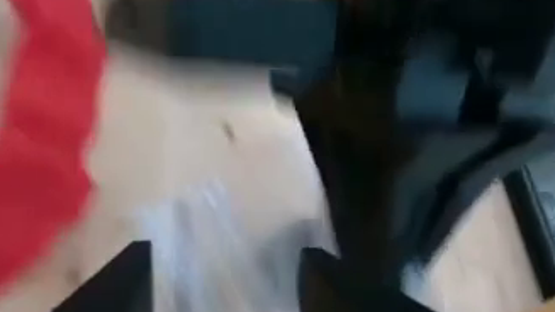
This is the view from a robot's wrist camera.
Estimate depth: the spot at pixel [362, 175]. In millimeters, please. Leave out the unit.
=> 164
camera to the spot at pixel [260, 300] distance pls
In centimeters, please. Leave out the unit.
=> 29.4
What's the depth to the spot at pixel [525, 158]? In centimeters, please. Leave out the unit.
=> 16.6
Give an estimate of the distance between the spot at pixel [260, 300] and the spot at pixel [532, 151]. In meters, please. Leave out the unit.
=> 0.170
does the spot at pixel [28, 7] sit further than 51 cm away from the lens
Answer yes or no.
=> No.
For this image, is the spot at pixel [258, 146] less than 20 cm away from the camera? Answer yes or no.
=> No.
